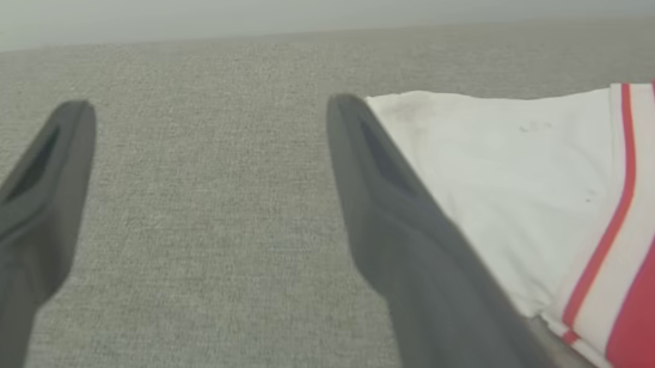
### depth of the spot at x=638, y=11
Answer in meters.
0.590

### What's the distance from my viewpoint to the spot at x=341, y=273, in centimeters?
23.2

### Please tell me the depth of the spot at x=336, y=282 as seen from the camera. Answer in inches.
9.0

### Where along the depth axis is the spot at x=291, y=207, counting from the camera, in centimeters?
25.9

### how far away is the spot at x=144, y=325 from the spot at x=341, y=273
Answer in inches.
2.9

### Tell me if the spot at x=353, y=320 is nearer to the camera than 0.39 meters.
Yes

